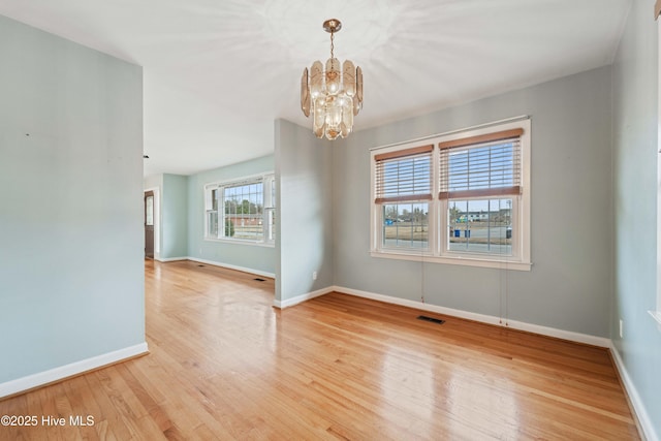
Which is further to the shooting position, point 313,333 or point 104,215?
point 313,333

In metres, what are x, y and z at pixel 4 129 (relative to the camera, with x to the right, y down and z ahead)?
(-2.18, -0.61, 1.85)

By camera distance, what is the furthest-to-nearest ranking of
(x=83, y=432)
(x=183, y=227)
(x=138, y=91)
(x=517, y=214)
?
1. (x=183, y=227)
2. (x=517, y=214)
3. (x=138, y=91)
4. (x=83, y=432)

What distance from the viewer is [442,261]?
338 centimetres

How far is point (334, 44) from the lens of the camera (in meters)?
2.16

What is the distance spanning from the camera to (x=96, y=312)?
2.17 m

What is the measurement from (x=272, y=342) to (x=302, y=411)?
1.03 meters

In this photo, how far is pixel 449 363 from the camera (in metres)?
2.26

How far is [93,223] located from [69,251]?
25 centimetres

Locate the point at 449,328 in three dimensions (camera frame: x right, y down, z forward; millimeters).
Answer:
(1270, 1155, 2939)

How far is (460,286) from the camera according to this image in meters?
3.25

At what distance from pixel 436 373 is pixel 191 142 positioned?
15.9 feet

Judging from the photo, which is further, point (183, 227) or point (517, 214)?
point (183, 227)

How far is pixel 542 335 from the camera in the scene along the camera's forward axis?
2.73 meters

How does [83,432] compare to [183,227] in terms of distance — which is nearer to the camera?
[83,432]

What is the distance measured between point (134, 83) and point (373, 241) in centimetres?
319

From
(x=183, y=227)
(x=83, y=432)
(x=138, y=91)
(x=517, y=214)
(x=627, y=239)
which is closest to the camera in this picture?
(x=83, y=432)

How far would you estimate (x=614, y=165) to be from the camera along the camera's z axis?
2.34 metres

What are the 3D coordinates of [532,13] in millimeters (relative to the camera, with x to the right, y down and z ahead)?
(1354, -1385, 1851)

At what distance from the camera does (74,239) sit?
2088 millimetres

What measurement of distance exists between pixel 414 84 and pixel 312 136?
1771 millimetres

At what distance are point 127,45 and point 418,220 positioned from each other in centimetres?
341

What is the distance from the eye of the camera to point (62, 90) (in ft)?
6.75
